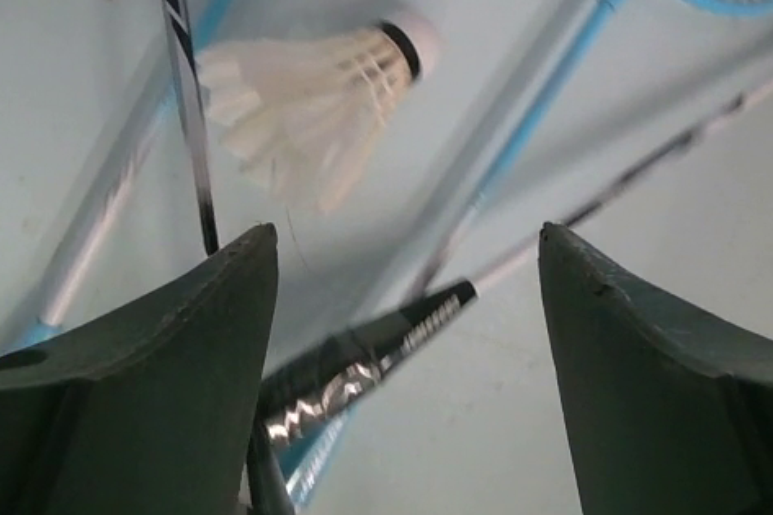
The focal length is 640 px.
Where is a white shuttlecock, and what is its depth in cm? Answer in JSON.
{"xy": [306, 107], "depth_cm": 22.3}
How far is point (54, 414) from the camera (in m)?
0.059
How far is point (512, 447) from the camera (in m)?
0.293
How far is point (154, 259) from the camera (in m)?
0.232
